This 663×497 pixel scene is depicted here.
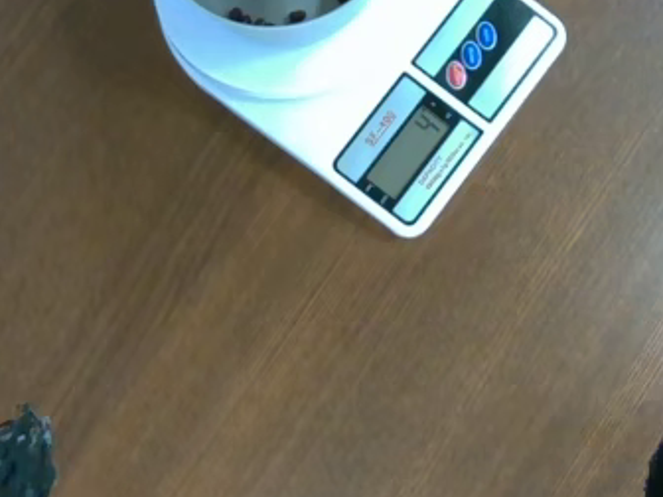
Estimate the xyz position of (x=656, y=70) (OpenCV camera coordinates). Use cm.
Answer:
(18.9, -10.4, 36.0)

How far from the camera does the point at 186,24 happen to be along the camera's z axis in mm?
351

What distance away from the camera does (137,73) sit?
393 millimetres

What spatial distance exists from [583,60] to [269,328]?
9.41 inches

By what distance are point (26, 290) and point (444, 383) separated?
9.74 inches

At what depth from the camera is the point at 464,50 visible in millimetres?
353

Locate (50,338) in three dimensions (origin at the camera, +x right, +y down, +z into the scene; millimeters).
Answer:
(-162, 52, 377)

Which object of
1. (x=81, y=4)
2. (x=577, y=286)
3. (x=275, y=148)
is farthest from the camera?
(x=81, y=4)

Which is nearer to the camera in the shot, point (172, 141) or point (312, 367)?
point (312, 367)

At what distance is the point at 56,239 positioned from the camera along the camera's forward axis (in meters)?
0.385

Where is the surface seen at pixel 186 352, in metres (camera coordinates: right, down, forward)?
(-0.082, 0.058, 0.368)

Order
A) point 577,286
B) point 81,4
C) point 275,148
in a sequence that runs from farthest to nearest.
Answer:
1. point 81,4
2. point 275,148
3. point 577,286

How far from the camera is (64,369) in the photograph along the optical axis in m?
0.374

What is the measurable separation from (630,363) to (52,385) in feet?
1.062

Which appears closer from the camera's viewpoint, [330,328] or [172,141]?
[330,328]

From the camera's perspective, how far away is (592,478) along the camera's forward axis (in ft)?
1.106

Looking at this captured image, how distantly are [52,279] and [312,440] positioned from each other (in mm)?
178

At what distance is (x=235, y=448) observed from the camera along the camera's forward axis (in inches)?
14.10

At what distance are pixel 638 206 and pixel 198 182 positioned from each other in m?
0.253

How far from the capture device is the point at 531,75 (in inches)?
13.87

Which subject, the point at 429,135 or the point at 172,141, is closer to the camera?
the point at 429,135

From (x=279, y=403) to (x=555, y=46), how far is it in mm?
253

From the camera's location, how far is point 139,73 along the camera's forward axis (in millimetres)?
393
